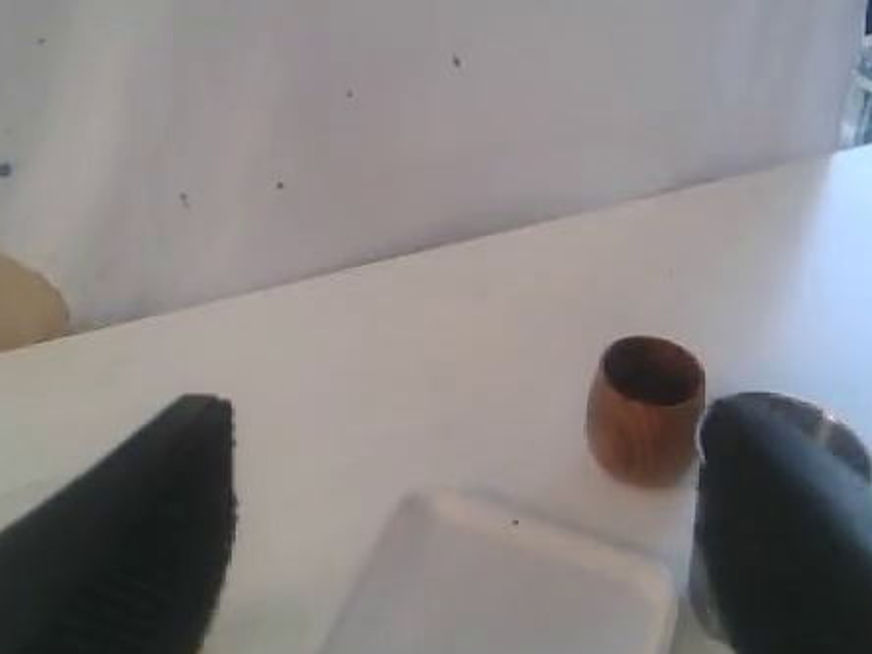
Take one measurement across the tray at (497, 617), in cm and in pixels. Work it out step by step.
Real span ~ 18.6 cm
Edge pixels: (348, 599), (676, 599)
Span in the image = 676 - 348 = 328 px
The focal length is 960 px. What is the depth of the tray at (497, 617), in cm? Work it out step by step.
Depth = focal length * real span / span in the image = 960 * 18.6 / 328 = 54.4 cm
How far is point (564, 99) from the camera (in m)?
0.821
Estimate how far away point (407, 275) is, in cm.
80.2
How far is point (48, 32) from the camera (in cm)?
62.2
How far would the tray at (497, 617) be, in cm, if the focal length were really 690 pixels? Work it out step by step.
Depth = focal length * real span / span in the image = 690 * 18.6 / 328 = 39.1 cm
